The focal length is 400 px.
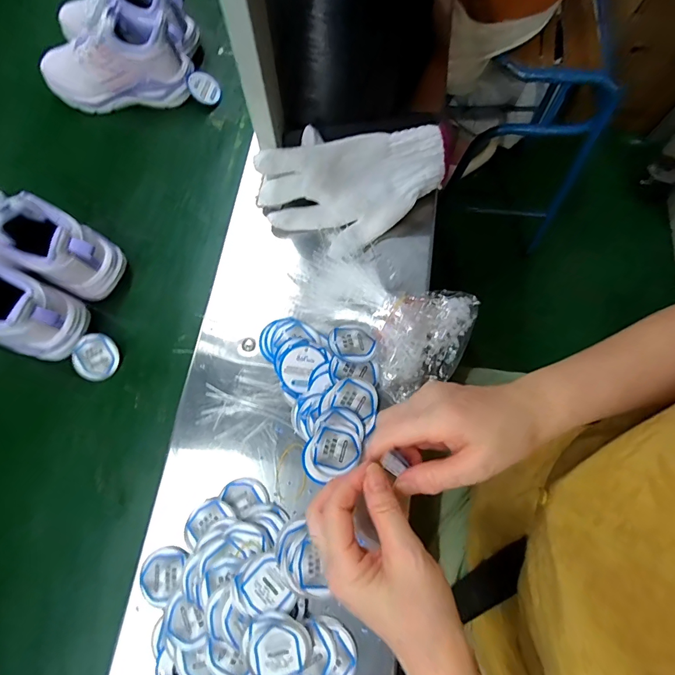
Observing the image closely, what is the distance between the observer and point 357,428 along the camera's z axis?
1.250 ft

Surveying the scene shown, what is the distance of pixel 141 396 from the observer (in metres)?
0.427

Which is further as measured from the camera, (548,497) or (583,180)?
(583,180)

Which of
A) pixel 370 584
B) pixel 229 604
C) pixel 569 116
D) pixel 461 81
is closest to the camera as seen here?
pixel 370 584

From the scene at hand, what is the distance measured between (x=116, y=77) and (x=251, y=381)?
1.457ft

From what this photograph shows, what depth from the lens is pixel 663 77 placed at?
121.7cm

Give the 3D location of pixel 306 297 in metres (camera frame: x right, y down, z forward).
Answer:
(-0.034, -0.043, 0.421)

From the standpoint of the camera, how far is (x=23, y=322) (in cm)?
36.1

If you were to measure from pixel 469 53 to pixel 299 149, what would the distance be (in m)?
0.570

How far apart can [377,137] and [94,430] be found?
0.432 meters

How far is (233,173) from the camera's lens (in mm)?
518

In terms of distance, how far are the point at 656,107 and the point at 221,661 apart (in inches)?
69.58

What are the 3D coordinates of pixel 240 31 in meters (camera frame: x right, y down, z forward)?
(-0.075, -0.233, 0.295)

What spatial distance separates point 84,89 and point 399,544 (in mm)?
649

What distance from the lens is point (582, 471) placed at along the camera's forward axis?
0.304 m

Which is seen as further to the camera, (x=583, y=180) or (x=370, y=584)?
(x=583, y=180)

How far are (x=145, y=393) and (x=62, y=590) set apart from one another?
20.0cm

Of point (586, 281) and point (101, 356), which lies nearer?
point (101, 356)

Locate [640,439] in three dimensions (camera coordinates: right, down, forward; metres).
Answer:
(0.196, 0.066, 0.271)

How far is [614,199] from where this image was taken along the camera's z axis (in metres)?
1.407

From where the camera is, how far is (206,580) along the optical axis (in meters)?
0.340

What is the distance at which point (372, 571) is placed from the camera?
0.801 feet

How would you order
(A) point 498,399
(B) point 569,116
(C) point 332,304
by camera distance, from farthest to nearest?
(B) point 569,116 > (C) point 332,304 > (A) point 498,399
